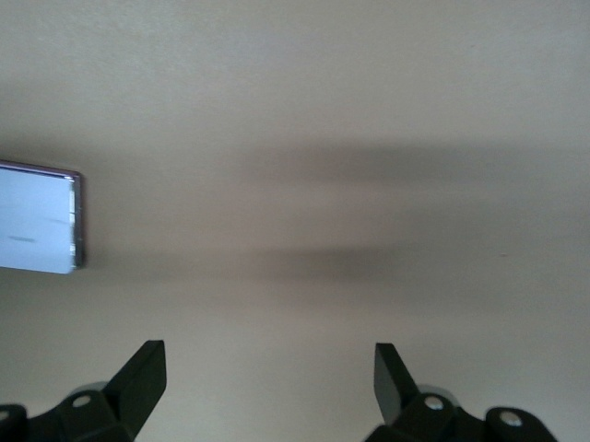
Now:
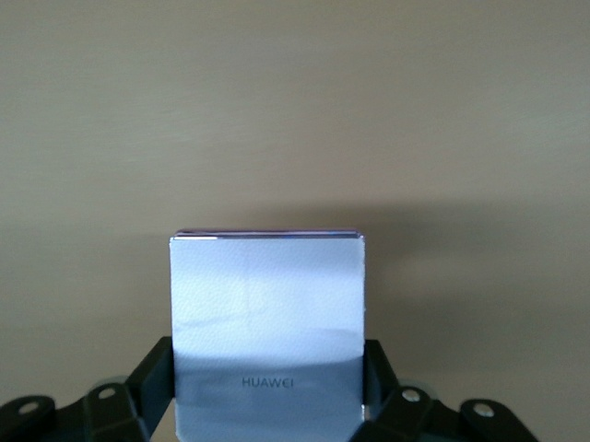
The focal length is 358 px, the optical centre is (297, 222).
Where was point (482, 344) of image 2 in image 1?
[321, 200]
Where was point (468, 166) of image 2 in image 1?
[311, 61]
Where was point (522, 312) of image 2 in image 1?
[350, 178]
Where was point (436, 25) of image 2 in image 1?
out of view
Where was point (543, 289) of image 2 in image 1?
[366, 162]
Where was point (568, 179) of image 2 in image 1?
[387, 76]
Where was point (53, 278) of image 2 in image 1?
out of view
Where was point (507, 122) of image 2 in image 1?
[342, 27]
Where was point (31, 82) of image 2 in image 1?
out of view
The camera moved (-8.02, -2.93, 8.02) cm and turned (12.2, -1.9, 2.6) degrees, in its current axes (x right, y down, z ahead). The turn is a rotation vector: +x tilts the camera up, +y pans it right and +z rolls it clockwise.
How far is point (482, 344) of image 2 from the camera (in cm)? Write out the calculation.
In image 1: (321, 200)
Lens distortion: small
Without the rotation = (321, 200) rotated by (-12.2, 1.9, -2.6) degrees = (334, 275)
Parallax in x = 334 - 482 = -148 px
Pixels from centre = 334 - 297 = 37 px
Depth = (focal length × move right - pixels from centre × move ahead) / parallax = (358 × (-8.02) - 37 × 8.02) / (-148) = (-2871.16 - 296.74) / (-148) = -3167.9 / (-148) = 21.4 cm
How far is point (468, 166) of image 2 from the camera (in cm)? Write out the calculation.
In image 1: (311, 61)
Lens distortion: small
Without the rotation = (311, 61) rotated by (-12.2, 1.9, -2.6) degrees = (316, 145)
Parallax in x = 316 - 468 = -152 px
Pixels from centre = 316 - 297 = 19 px
Depth = (focal length × move right - pixels from centre × move ahead) / parallax = (358 × (-8.02) - 19 × 8.02) / (-152) = (-2871.16 - 152.38) / (-152) = -3023.54 / (-152) = 19.9 cm
